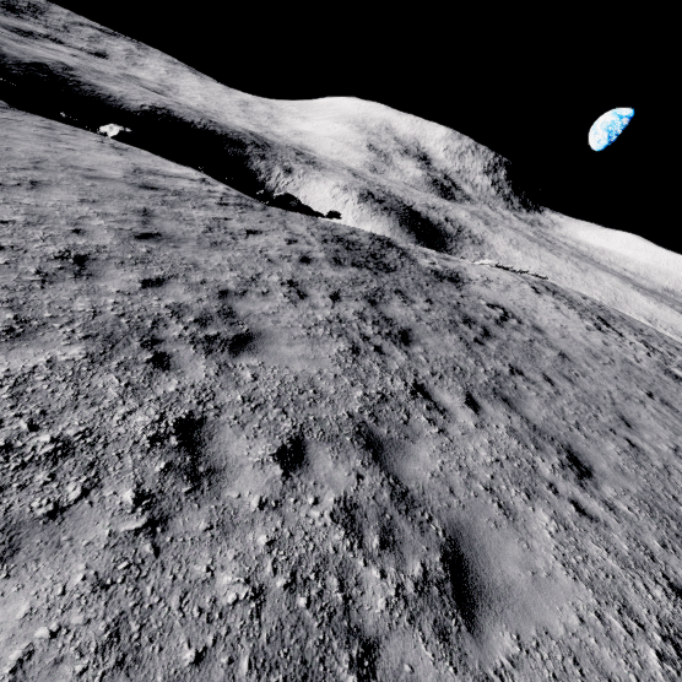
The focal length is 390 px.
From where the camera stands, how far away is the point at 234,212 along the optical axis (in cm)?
1318

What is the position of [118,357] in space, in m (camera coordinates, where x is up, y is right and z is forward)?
(-0.19, -2.49, 4.48)

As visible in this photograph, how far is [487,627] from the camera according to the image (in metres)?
3.08

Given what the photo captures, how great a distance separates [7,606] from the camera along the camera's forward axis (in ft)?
6.92

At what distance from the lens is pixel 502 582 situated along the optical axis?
3.58 meters

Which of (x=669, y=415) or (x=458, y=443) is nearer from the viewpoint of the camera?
(x=458, y=443)

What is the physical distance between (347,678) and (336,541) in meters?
1.00

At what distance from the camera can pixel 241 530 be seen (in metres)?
3.05

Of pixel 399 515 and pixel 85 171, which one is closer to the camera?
pixel 399 515

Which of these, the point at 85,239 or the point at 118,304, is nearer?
the point at 118,304

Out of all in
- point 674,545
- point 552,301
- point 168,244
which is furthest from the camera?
point 552,301

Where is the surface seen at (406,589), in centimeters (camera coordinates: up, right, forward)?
(-203, 54, 313)

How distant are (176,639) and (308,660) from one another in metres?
0.81

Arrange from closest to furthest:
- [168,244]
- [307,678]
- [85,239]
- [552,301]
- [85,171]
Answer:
[307,678] < [85,239] < [168,244] < [85,171] < [552,301]

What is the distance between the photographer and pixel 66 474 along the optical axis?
2.94m

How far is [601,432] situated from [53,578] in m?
9.26

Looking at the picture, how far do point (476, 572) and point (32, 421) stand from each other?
4087 millimetres

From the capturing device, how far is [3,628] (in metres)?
2.02

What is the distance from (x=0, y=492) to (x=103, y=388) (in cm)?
139

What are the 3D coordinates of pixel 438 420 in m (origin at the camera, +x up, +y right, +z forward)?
(-1.24, 1.53, 6.05)

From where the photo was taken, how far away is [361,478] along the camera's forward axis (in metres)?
4.15

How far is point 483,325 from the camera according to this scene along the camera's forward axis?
481 inches

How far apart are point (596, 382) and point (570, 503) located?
297 inches
